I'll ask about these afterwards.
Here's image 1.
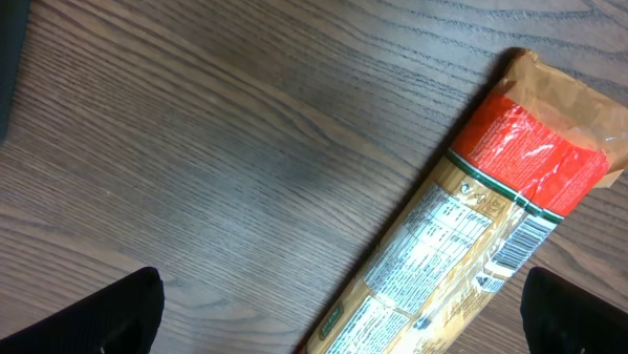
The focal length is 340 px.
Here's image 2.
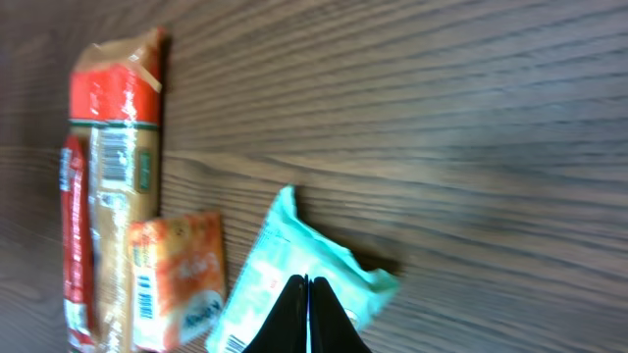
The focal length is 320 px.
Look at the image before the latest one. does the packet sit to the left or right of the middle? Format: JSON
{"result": "right"}
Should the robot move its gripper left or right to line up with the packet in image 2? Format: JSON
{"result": "left"}
